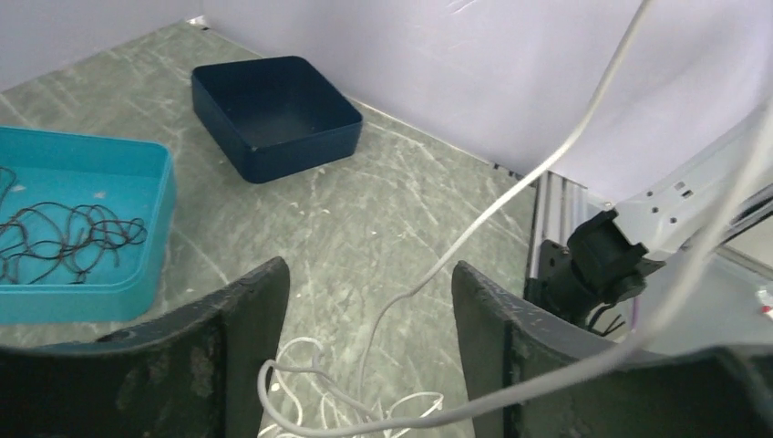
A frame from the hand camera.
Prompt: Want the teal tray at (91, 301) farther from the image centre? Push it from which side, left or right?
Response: Right.

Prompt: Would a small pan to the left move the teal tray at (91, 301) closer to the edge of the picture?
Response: No.

